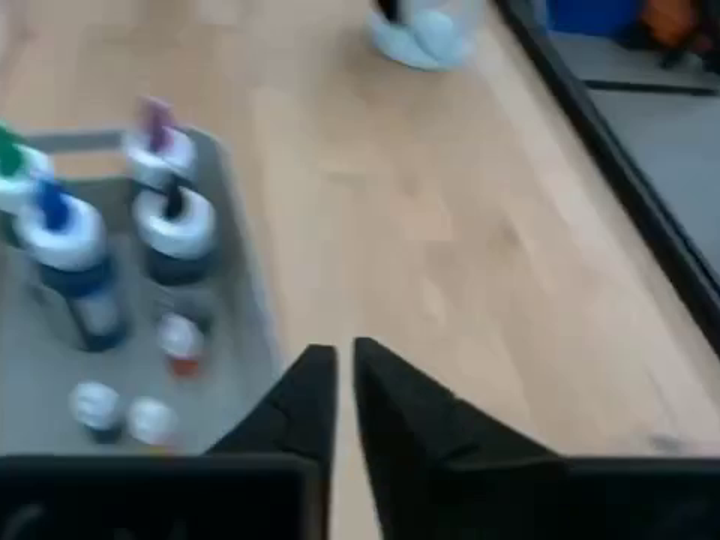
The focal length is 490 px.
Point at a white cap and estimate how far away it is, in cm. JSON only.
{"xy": [152, 417], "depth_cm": 23.7}
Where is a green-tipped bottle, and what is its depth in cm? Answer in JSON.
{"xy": [2, 141], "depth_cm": 19.1}
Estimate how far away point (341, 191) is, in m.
0.36
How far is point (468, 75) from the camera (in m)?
0.47
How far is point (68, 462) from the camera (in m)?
0.04
